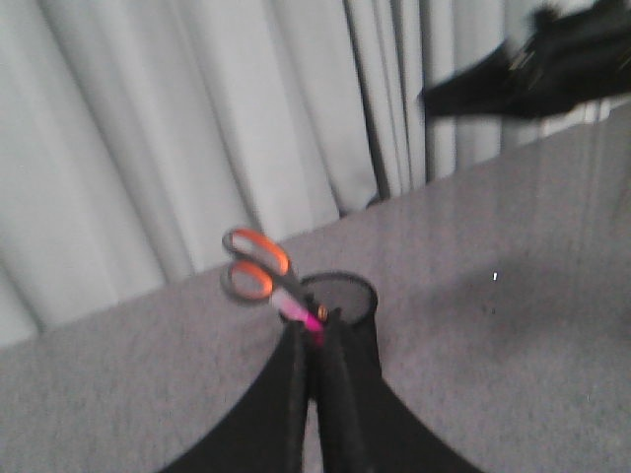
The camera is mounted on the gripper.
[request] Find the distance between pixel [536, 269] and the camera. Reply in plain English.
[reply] Its depth is about 58.8 cm.
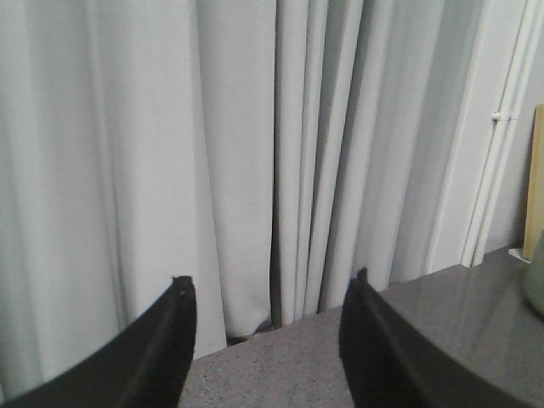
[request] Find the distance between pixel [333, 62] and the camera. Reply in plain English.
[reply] Its depth is about 63.8 cm.
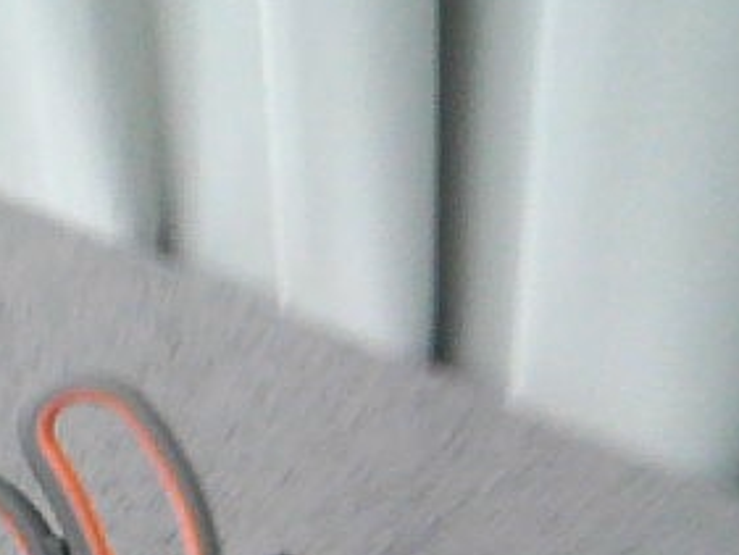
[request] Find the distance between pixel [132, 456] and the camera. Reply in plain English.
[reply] Its depth is about 51.2 cm.
